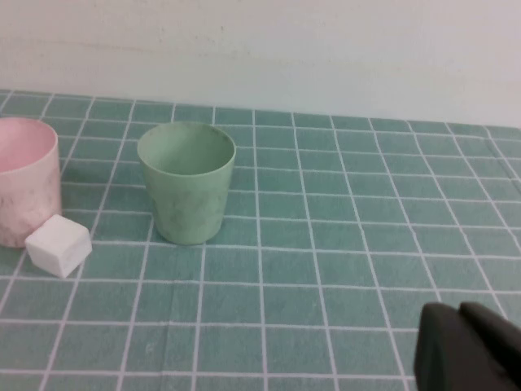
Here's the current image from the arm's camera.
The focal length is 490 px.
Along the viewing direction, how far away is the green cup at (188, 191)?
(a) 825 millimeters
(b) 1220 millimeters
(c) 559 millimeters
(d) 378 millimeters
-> d
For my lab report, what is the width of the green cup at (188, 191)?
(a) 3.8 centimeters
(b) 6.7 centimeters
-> b
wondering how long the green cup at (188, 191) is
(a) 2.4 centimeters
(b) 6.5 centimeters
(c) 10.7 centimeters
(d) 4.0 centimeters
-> c
